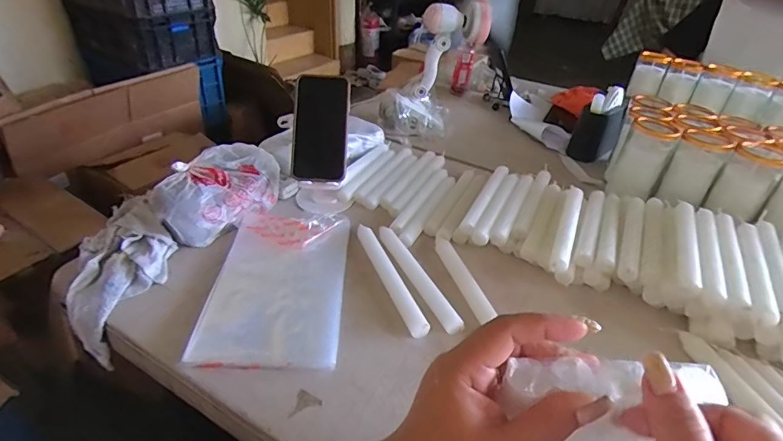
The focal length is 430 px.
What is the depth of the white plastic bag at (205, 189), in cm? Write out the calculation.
Endpoints: (163, 222), (274, 157)
True size ≈ 18.6 cm
Size in pixels = sqrt((274 - 163)^2 + (222 - 157)^2) = 129 px
Distance from the camera = focal length * true size / size in pixels = 430 * 18.6 / 129 = 62.0 cm
